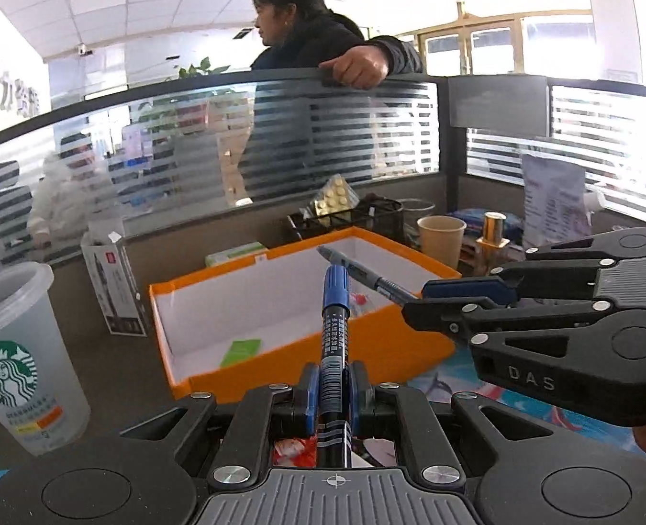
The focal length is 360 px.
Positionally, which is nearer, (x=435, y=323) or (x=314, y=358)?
(x=435, y=323)

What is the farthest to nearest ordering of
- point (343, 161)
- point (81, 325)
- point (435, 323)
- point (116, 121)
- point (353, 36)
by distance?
point (353, 36)
point (343, 161)
point (81, 325)
point (116, 121)
point (435, 323)

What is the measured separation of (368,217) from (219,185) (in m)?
0.236

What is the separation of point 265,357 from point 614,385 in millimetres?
218

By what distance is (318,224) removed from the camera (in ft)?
1.789

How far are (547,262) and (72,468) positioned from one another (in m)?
0.206

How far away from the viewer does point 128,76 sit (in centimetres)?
359.2

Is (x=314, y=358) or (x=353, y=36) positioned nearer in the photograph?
(x=314, y=358)

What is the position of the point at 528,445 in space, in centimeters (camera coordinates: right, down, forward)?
(4.3, 3.8, 5.9)

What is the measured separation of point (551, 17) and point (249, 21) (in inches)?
146.50

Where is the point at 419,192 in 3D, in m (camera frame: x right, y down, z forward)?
(0.202, -0.149, 0.723)

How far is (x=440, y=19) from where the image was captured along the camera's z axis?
3.742m

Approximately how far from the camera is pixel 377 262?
0.467m

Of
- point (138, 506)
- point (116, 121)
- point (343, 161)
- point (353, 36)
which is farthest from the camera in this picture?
point (353, 36)

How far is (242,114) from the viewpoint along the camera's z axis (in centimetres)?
51.0

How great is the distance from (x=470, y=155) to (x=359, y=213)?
31.1 centimetres

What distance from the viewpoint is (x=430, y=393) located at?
0.329 metres

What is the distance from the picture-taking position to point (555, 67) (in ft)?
9.263

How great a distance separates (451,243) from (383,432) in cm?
46.0

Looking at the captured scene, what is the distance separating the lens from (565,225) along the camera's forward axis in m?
0.333

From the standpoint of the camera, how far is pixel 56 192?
0.403m

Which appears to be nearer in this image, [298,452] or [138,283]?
[298,452]

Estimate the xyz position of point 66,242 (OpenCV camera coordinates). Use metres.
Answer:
(-0.381, -0.035, 0.431)
